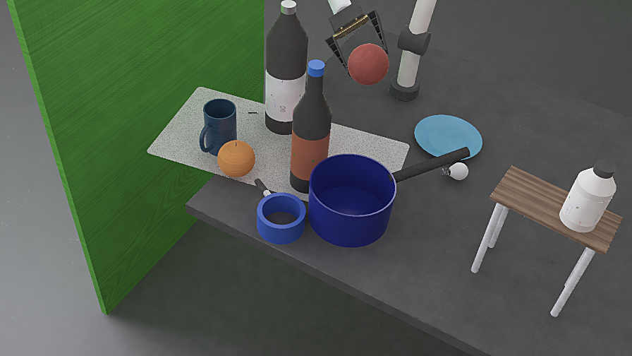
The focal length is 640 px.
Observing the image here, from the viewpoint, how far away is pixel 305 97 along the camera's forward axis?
3.968ft

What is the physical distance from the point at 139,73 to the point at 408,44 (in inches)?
25.64

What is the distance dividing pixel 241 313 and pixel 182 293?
7.72 inches

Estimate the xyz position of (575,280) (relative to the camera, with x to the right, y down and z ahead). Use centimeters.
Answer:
(44.2, 17.5, 110.0)

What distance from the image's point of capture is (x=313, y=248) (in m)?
1.254

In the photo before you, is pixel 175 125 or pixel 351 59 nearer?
pixel 351 59

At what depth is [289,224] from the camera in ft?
4.030

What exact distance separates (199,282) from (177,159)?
0.699 meters

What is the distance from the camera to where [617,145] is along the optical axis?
60.24 inches

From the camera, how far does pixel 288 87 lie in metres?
1.383

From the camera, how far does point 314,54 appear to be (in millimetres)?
2894

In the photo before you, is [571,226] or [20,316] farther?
[20,316]

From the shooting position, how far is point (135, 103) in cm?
160.9

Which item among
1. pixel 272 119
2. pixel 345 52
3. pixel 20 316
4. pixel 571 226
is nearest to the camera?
pixel 571 226

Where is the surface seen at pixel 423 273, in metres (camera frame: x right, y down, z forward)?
(0.205, 0.182, 1.228)

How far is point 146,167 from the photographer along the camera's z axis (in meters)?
1.766

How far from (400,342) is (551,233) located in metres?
0.719
